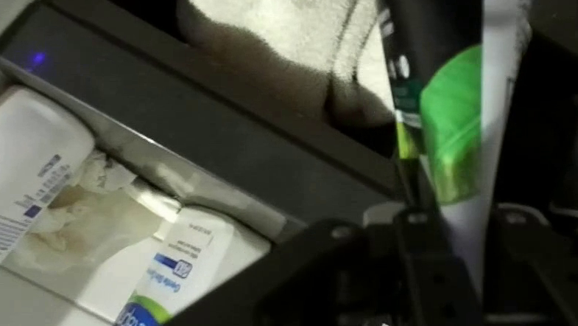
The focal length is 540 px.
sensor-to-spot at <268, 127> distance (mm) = 300
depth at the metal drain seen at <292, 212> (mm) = Not in this picture
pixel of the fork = Fork not found
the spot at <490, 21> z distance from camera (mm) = 119
